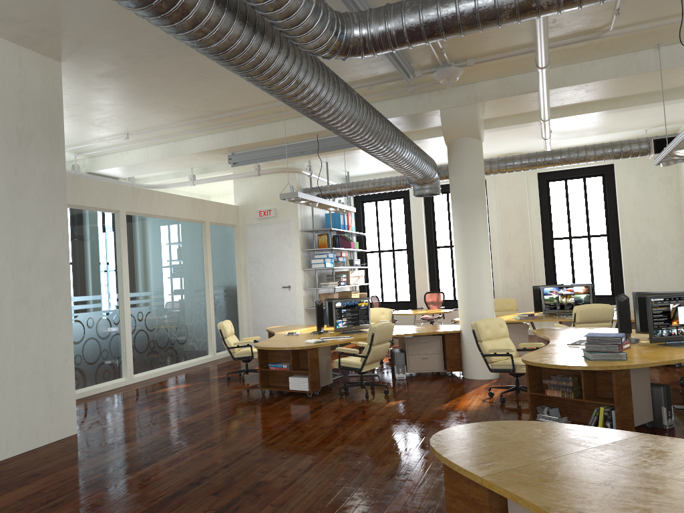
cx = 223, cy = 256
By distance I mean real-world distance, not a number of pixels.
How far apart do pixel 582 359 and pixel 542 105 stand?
14.7 ft

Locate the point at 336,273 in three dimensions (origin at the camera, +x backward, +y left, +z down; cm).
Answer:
(-1503, -286, 43)

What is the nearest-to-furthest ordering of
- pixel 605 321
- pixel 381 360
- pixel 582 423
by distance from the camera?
pixel 582 423 < pixel 381 360 < pixel 605 321

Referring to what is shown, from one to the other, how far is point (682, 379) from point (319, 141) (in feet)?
20.9

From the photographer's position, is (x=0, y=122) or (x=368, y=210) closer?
(x=0, y=122)

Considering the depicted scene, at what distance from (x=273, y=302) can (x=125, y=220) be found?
4.78 metres

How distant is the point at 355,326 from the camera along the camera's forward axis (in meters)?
9.71

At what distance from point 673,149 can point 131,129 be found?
7.71 m

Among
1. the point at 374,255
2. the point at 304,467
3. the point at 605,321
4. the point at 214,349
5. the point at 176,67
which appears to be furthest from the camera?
the point at 374,255

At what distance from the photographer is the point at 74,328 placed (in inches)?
367

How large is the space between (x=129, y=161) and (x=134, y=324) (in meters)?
3.39

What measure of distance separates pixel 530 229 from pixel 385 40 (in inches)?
473

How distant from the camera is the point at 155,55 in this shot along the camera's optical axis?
710 cm

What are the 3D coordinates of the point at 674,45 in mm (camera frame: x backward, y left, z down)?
(-7648, -5827, -2721)

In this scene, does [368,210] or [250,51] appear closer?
[250,51]

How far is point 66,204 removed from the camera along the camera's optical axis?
23.2 feet

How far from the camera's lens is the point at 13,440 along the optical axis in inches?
242

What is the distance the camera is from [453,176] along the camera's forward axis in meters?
9.27

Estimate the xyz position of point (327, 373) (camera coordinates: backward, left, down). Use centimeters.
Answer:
(-887, -156, 175)

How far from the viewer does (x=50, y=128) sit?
273 inches

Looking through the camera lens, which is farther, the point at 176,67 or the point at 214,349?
the point at 214,349

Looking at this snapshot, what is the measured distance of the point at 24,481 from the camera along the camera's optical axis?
5316 mm

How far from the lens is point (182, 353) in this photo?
11939 mm
